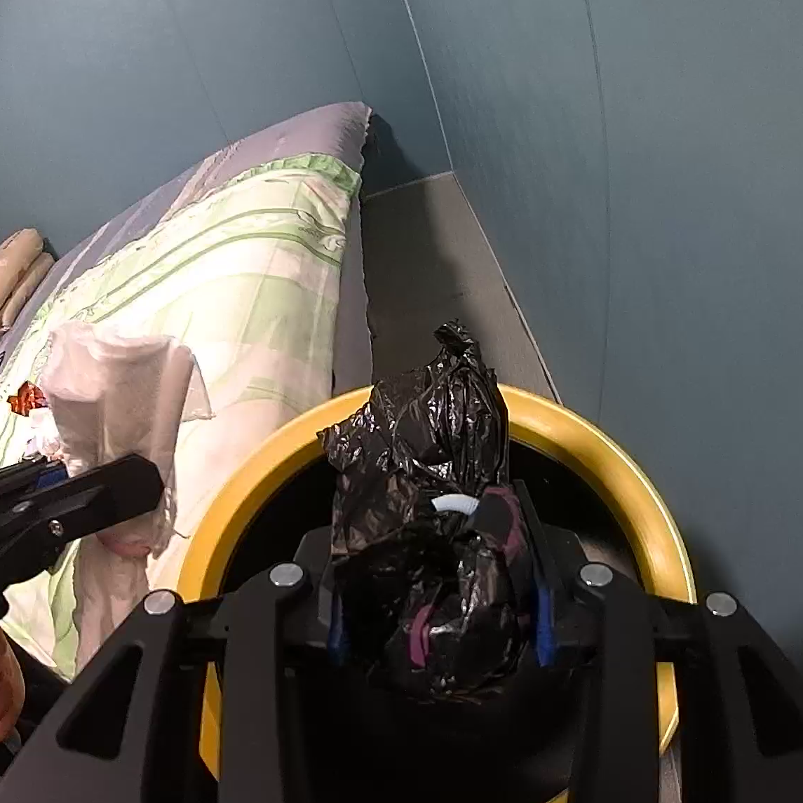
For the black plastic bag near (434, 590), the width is 4 cm.
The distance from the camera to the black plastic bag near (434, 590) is 8 cm.
